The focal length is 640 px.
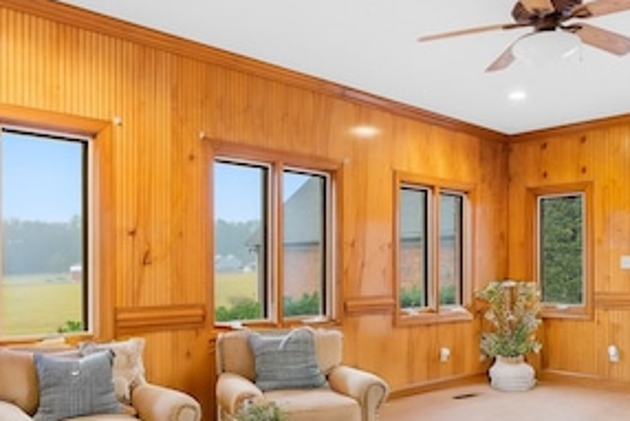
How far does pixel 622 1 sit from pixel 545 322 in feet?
16.0

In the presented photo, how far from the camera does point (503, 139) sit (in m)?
7.75

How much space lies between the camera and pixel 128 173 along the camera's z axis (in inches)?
172

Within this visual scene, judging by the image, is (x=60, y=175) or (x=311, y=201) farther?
(x=311, y=201)

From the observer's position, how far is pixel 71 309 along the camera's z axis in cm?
418

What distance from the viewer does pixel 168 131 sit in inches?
181

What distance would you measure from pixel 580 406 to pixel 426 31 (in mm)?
3752

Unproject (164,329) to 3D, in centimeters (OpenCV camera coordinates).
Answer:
(-105, 84, 443)

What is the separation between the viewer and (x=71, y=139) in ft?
14.1

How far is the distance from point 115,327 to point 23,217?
89cm

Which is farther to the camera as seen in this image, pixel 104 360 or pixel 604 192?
pixel 604 192

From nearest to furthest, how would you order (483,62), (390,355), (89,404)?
(89,404)
(483,62)
(390,355)

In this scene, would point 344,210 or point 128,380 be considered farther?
point 344,210

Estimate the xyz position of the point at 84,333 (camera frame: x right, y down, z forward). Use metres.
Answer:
(-1.48, 0.81, 4.12)

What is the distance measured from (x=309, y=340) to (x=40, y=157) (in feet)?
6.93

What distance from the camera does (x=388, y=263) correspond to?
618 centimetres

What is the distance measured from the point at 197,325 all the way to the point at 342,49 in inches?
89.6

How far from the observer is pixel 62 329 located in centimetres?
409

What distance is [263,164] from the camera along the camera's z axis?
17.5ft

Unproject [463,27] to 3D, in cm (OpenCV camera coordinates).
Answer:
(100, -120, 447)

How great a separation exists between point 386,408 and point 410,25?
334 cm

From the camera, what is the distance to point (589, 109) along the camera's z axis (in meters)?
6.58

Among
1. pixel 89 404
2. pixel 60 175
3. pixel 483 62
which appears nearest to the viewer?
pixel 89 404
